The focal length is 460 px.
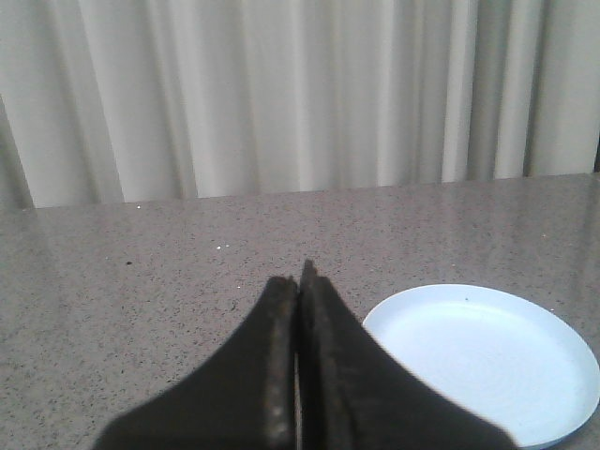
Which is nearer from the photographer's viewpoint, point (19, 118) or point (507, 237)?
point (507, 237)

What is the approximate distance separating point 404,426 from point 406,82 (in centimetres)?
70.9

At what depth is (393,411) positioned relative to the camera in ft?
0.210

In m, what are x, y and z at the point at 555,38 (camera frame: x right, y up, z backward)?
(0.388, 0.252, -0.706)

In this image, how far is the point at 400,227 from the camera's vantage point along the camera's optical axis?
24.85 inches

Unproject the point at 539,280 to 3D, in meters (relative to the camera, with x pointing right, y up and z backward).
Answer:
(0.255, -0.082, -0.495)

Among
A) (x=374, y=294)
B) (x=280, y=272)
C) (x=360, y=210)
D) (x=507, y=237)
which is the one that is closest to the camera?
(x=374, y=294)

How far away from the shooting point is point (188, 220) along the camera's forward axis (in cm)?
70.0

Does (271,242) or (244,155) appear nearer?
(271,242)

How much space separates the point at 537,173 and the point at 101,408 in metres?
0.738

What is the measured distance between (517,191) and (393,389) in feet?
2.356

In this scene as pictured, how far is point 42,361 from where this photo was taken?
43.4 centimetres

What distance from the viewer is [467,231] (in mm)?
607

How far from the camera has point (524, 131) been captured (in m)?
0.756

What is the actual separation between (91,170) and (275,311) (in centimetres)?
78.7

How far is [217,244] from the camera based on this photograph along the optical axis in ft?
2.044

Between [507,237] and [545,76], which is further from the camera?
[545,76]

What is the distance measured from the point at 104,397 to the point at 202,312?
12.4 centimetres

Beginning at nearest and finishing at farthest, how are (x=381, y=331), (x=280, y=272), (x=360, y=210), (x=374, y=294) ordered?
(x=381, y=331), (x=374, y=294), (x=280, y=272), (x=360, y=210)

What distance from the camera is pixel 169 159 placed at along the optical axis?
0.783 meters

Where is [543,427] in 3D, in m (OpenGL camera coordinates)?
(0.173, -0.159, -0.330)

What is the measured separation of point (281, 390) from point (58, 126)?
2.645 feet

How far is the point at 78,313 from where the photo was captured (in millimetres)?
499
